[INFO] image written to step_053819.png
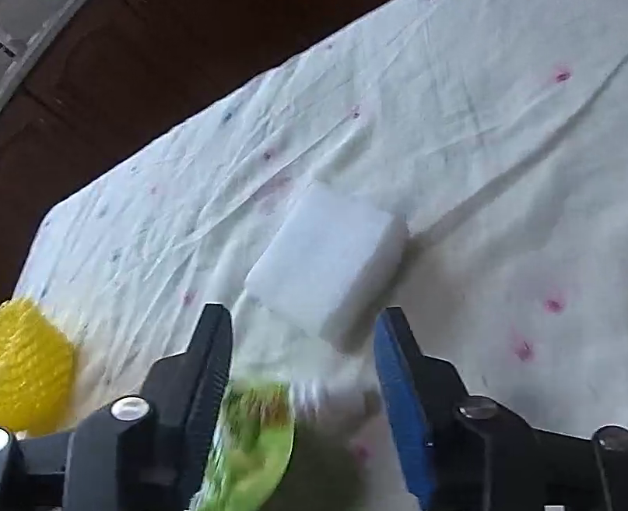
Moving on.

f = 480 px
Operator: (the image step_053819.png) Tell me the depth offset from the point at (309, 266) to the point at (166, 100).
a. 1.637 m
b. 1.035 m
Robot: b. 1.035 m
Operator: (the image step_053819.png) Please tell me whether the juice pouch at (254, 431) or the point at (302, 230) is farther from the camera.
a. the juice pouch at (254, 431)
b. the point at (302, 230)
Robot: b. the point at (302, 230)
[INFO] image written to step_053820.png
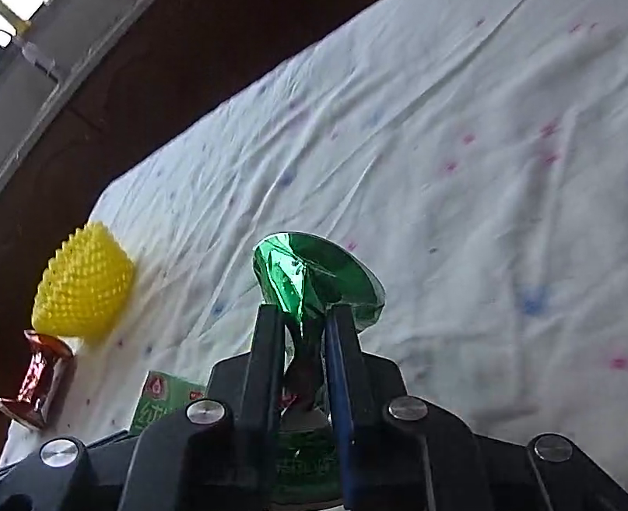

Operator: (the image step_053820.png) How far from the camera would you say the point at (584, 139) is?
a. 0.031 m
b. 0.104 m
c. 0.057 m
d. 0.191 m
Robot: d. 0.191 m
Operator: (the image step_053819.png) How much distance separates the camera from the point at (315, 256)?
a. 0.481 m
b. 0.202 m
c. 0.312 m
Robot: b. 0.202 m
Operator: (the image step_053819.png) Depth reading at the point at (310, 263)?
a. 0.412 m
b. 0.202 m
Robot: b. 0.202 m
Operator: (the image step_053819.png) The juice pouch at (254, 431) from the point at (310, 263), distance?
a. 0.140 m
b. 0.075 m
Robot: b. 0.075 m
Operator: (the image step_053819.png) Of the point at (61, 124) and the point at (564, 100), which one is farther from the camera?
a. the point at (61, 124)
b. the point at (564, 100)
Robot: a. the point at (61, 124)
